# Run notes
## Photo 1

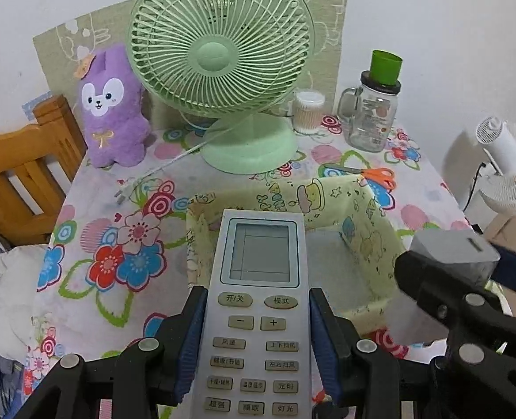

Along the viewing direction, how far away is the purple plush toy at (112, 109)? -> around 38.9 cm
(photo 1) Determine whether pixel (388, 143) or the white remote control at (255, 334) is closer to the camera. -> the white remote control at (255, 334)
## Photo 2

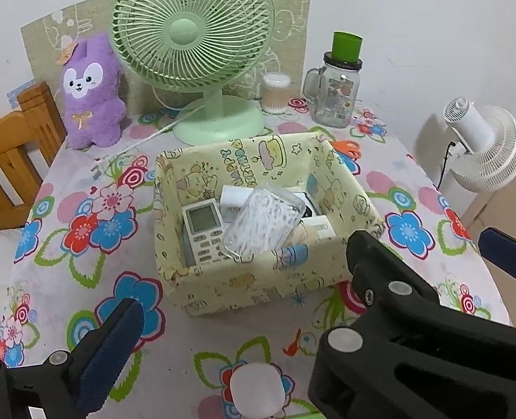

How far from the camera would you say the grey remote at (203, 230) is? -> around 30.2 cm
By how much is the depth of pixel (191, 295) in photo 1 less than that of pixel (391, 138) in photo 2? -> 39.9 cm
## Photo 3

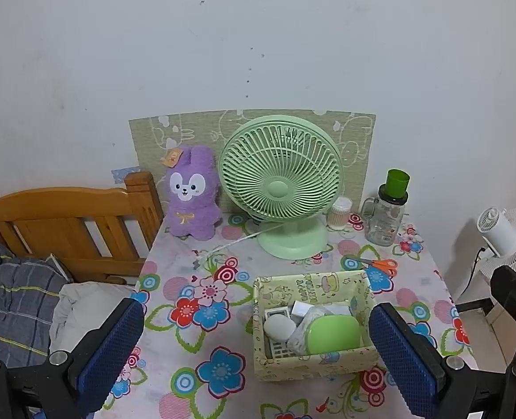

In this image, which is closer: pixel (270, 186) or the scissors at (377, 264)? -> pixel (270, 186)
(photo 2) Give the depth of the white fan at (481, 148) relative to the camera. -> around 55.9 cm
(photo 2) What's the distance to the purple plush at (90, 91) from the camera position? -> around 38.6 cm
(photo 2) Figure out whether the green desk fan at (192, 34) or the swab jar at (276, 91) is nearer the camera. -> the green desk fan
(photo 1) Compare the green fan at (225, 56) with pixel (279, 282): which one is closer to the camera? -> pixel (279, 282)
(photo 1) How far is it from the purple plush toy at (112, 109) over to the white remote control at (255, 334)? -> around 43.8 cm
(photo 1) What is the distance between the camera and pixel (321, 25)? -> around 41.6 cm
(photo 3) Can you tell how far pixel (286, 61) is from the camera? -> around 52.1 cm
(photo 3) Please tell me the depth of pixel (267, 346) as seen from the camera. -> around 41.4 cm
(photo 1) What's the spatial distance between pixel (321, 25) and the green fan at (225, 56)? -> around 29.3 cm
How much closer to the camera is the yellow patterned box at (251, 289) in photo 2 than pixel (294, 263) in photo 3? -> 36.3 cm
